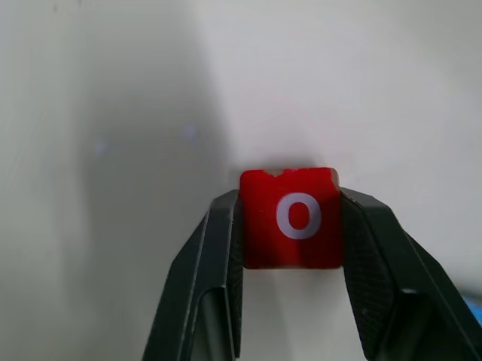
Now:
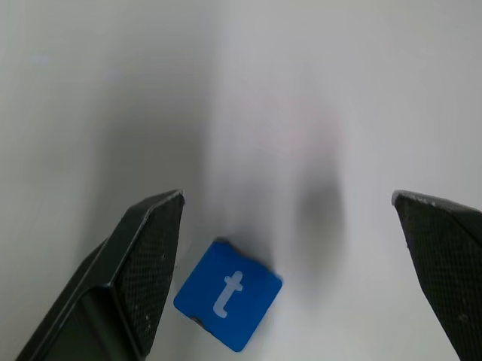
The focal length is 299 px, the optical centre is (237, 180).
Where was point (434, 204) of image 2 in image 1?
on the gripper
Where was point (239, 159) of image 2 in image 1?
[400, 154]
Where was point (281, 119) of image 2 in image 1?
[429, 83]
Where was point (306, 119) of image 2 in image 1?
[461, 71]
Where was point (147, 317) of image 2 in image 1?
on the gripper
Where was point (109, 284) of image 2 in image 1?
on the gripper
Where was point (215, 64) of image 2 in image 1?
[313, 41]
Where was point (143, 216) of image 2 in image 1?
on the gripper
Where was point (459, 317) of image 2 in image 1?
on the gripper
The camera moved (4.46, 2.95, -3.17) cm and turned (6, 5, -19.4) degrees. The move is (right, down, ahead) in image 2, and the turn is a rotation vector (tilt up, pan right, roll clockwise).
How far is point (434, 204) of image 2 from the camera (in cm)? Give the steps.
Match in image 1: it moves with the camera, so can't triangulate
Depth ≈ 7.8 cm
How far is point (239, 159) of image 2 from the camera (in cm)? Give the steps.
Match in image 1: (400, 154)
Lens distortion: small
Without the rotation = (400, 154) rotated by (-6, -5, 19.4) degrees = (363, 235)
Disparity in x = 363 - 239 = 124 px
Pixels from centre = 363 - 237 = 126 px
Depth = (focal length · move right - pixels from centre · move ahead) / disparity = (299 · 4.46 - 126 · (-3.17)) / 124 = (1333.54 - (-399.42)) / 124 = 1732.96 / 124 = 14.0 cm
